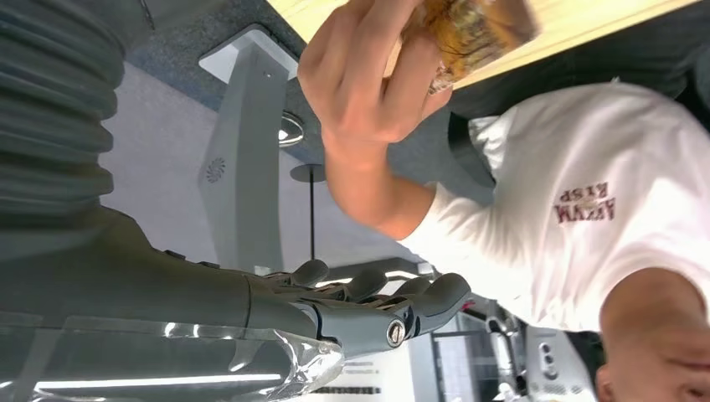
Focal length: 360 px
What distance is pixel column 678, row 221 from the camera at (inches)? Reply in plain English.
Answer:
Measured from the camera, pixel column 678, row 221 is 19.2 in away.
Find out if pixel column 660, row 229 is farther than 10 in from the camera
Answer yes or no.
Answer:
Yes
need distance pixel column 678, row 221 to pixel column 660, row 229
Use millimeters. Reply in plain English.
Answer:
Pixel column 678, row 221 and pixel column 660, row 229 are 24 mm apart.
